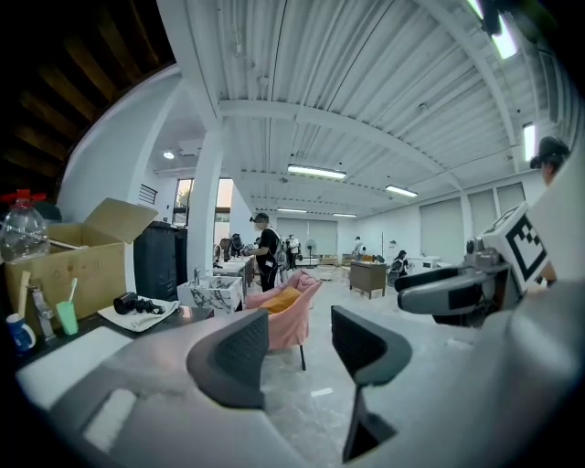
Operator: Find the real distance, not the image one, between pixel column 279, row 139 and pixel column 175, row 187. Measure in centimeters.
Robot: About 613.6 cm
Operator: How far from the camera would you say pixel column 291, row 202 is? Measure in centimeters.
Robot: About 477.0 cm
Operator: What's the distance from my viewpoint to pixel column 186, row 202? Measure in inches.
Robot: About 204.4 in
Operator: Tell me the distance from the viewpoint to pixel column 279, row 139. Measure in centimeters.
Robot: About 198.5 cm
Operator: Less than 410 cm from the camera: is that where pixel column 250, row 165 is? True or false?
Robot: True
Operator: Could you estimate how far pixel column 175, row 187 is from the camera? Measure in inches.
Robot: About 195.0 in
